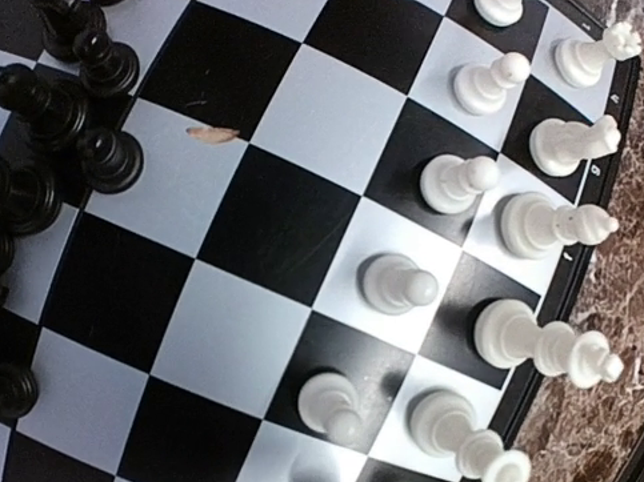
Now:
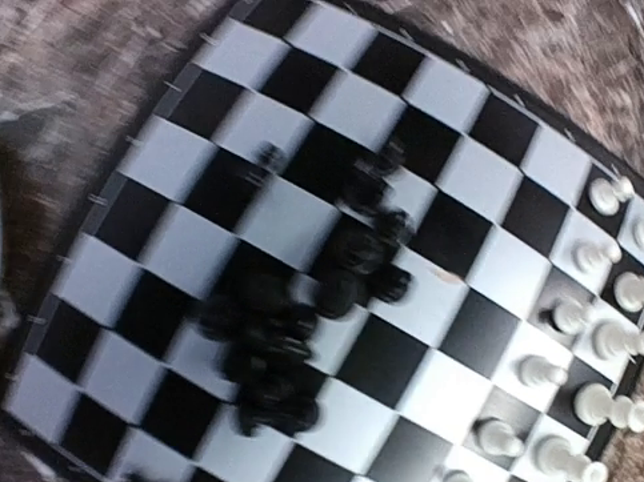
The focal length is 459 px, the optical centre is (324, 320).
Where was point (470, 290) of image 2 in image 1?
[258, 154]
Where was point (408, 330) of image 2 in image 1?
[152, 235]
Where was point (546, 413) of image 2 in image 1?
[420, 353]
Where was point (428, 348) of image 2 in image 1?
[192, 261]
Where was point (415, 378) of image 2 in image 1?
[177, 315]
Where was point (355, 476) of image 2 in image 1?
[115, 477]
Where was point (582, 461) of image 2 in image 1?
[484, 444]
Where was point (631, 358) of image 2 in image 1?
[564, 252]
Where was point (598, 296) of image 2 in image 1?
[499, 152]
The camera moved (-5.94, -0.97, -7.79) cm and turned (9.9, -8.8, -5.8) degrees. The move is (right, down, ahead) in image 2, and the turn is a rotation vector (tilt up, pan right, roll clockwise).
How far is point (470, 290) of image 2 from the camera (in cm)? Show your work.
In image 1: (258, 154)
Lens distortion: too large to triangulate
Depth by eye ≈ 19.2 cm
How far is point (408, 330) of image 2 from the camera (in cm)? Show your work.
In image 1: (152, 235)
Lens distortion: too large to triangulate
Depth by eye ≈ 19.1 cm
